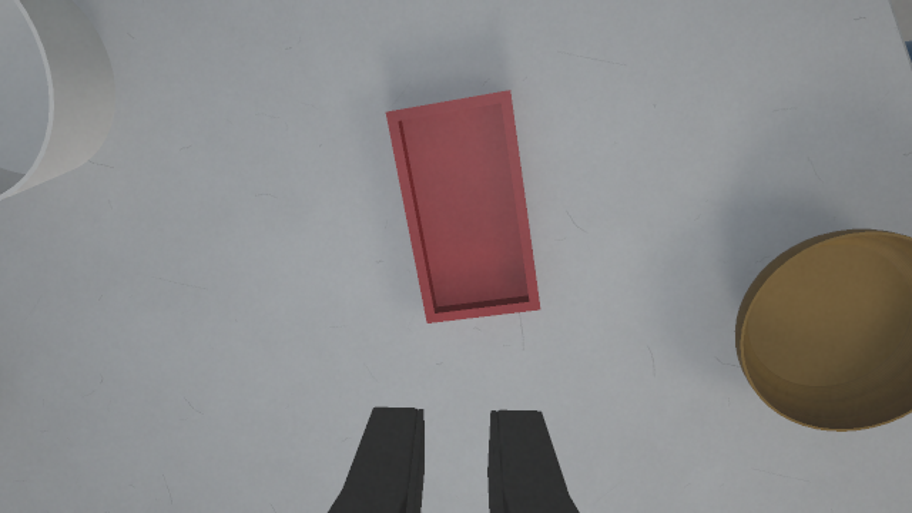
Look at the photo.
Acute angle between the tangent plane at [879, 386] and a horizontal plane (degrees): 52 degrees
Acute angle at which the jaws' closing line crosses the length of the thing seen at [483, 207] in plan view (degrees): 79 degrees
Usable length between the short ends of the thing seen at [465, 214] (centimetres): 8.2 centimetres
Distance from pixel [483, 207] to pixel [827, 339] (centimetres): 15.5 centimetres
